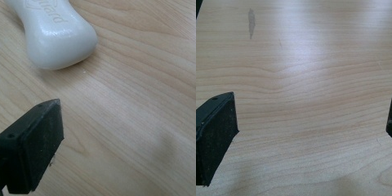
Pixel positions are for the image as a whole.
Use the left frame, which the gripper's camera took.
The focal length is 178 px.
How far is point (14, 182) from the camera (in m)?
0.062
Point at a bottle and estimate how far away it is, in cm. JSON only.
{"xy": [55, 30], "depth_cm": 11.7}
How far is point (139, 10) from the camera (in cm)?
17.0
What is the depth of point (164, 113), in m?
0.136
